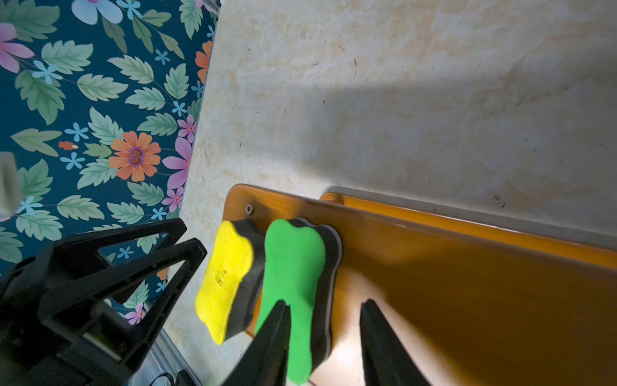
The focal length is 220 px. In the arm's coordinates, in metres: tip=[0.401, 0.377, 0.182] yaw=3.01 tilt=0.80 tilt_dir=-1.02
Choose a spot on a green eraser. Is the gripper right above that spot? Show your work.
Green eraser: pixel (293, 267)
Going straight down, the gripper lands at: (342, 296)
Offset right in the picture ≈ -0.017 m
Offset up in the picture ≈ 0.015 m
Picture right, in the arm's axes = (cos(yaw), sin(yaw)) = (cos(3.01), sin(3.01)) = (-0.991, 0.131)
Picture up, in the arm's axes = (-sin(yaw), cos(yaw)) = (-0.131, -0.991)
Move = offset right × picture right + offset up × picture up = -0.017 × (-0.991, 0.131) + 0.015 × (-0.131, -0.991) = (0.015, -0.017) m
New position = tip + move = (0.401, 0.377) + (0.015, -0.017) = (0.416, 0.360) m
Length of the move = √(0.015² + (-0.017)²) = 0.023 m
Lined up (within 0.02 m)? 0.023 ≥ 0.02, so no
